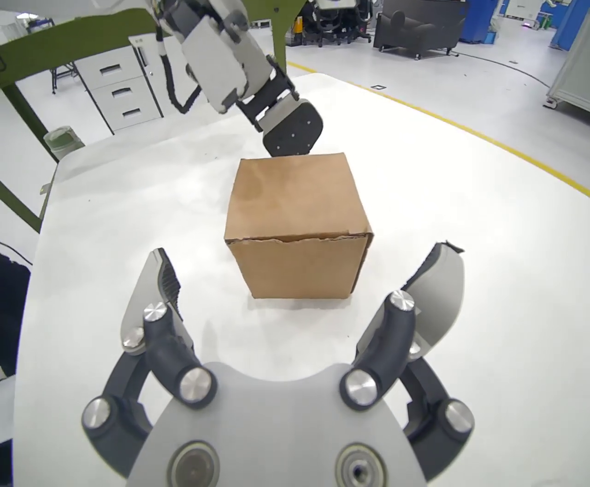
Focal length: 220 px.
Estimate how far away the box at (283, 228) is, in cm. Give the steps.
Physical size ≈ 8.2 cm
Endpoints: (225, 232), (368, 224)
Size in pixels = √((368 − 225)² + (232 − 224)²) = 143 px
Depth = focal length × physical size / size in pixels = 220 × 8.2 / 143 = 12.6 cm
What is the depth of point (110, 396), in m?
0.062
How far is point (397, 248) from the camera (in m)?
0.201
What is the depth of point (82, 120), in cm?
241.3
